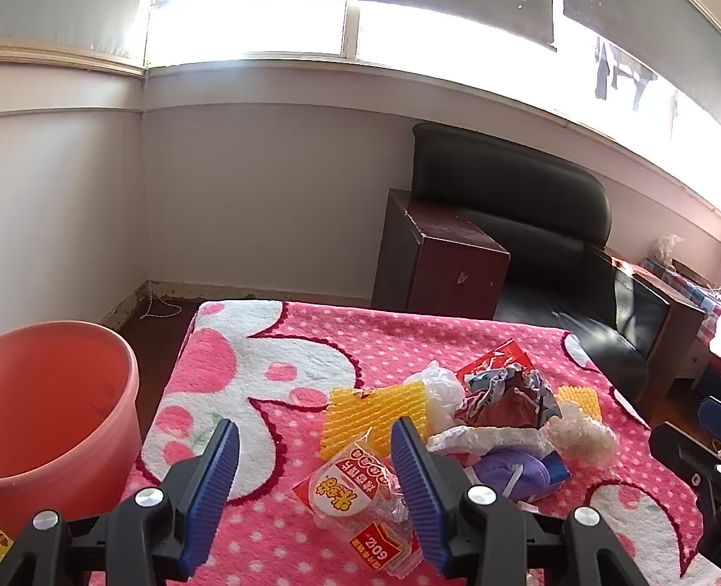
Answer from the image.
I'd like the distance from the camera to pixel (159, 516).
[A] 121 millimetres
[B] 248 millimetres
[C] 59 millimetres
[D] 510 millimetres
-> C
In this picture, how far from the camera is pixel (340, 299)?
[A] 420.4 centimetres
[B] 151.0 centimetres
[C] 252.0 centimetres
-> B
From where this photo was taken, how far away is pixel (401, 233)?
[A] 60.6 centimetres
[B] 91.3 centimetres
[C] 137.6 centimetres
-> B
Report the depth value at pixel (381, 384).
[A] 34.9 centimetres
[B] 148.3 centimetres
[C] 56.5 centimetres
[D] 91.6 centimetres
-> A
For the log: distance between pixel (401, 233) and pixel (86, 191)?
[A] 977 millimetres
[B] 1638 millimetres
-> A
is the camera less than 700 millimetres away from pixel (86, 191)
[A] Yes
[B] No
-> B
